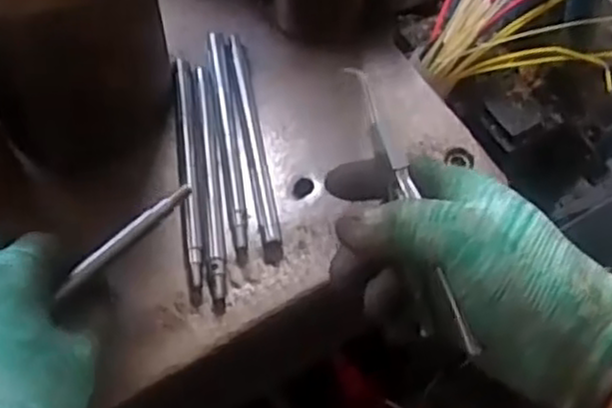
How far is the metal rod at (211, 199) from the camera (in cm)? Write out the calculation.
Edges: (202, 67), (217, 301)
Physical span ≈ 14.3 cm
Span in pixels = √((217 − 202)² + (301 − 67)²) = 234 px
Focal length ≈ 760 px
Distance from the camera = focal length × physical span / span in pixels = 760 × 14.3 / 234 = 46.4 cm
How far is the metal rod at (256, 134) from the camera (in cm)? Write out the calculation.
Edges: (234, 34), (273, 257)
Physical span ≈ 14.3 cm
Span in pixels = √((273 − 234)² + (257 − 34)²) = 226 px
Distance from the camera = focal length × physical span / span in pixels = 760 × 14.3 / 226 = 48.1 cm
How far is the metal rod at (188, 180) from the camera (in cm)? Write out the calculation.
Edges: (181, 59), (196, 306)
Physical span ≈ 15.2 cm
Span in pixels = √((196 − 181)² + (306 − 59)²) = 247 px
Distance from the camera = focal length × physical span / span in pixels = 760 × 15.2 / 247 = 46.8 cm
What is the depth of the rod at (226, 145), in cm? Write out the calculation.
Edges: (214, 32), (242, 256)
Physical span ≈ 14.2 cm
Span in pixels = √((242 − 214)² + (256 − 32)²) = 226 px
Distance from the camera = focal length × physical span / span in pixels = 760 × 14.2 / 226 = 47.8 cm
